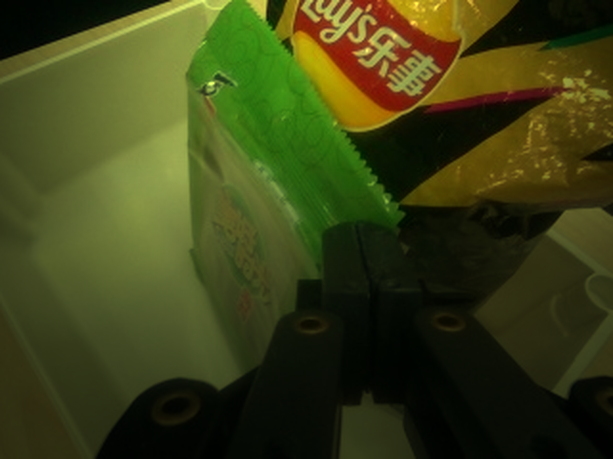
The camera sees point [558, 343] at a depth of 17.6 cm.
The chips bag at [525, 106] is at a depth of 9.4 cm.
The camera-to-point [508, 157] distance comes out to 9.6 cm.
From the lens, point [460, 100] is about 10.6 cm away.
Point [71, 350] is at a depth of 22.1 cm.
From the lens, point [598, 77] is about 8.4 cm away.
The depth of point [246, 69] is 14.3 cm.
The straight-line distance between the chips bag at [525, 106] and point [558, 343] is 12.7 cm.
